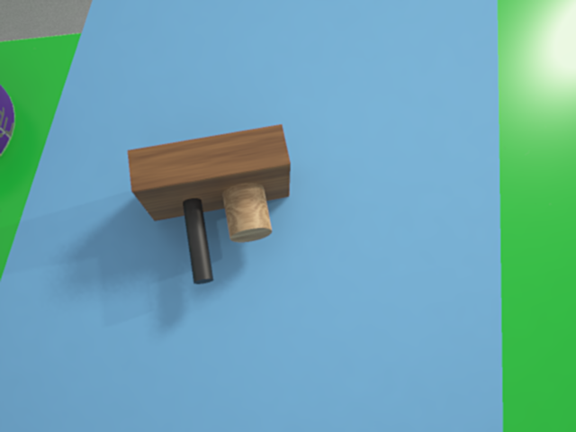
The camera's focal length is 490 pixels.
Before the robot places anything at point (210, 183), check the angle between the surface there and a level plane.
Around 89 deg.
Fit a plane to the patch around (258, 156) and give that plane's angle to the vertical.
Around 90 deg.
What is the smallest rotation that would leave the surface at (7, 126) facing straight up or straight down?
Around 90 deg.
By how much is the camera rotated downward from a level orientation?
Around 71 deg.
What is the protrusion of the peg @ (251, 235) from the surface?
Around 3 centimetres.
